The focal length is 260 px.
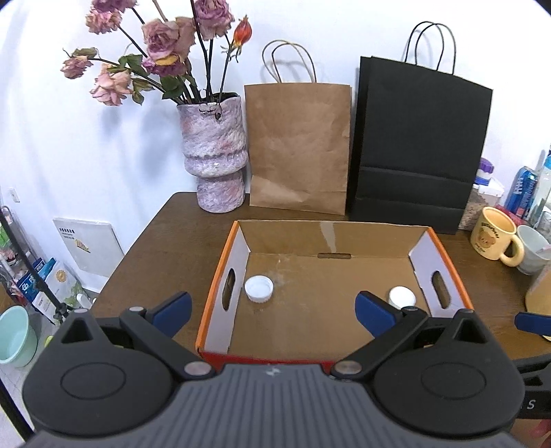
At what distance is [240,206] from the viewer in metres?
0.568

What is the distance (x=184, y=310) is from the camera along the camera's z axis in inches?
4.89

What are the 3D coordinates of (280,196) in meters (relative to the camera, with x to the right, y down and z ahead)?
(0.013, -0.071, 0.544)

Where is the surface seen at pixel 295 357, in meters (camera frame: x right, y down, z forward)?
(0.027, 0.160, 0.294)

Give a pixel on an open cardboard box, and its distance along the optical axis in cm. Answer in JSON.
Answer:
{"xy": [331, 238], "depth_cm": 41.6}

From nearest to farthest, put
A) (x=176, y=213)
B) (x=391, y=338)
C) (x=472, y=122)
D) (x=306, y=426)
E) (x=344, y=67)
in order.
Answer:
(x=306, y=426) → (x=391, y=338) → (x=472, y=122) → (x=344, y=67) → (x=176, y=213)

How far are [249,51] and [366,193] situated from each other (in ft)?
1.217

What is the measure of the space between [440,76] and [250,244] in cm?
44.8

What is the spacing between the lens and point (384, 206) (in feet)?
1.547

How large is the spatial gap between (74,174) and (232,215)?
650 mm

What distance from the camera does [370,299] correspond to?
0.121 m

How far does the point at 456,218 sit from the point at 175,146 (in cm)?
68.0

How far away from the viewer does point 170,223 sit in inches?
20.86

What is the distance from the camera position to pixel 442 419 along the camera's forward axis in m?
0.034

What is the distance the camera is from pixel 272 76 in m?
0.459

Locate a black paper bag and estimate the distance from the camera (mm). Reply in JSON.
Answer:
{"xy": [417, 145], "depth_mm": 391}

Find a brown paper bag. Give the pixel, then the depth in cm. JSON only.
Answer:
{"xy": [298, 148], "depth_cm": 48.5}

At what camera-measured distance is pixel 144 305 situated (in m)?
0.356

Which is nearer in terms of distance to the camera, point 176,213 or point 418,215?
point 418,215

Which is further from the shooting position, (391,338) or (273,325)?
(273,325)
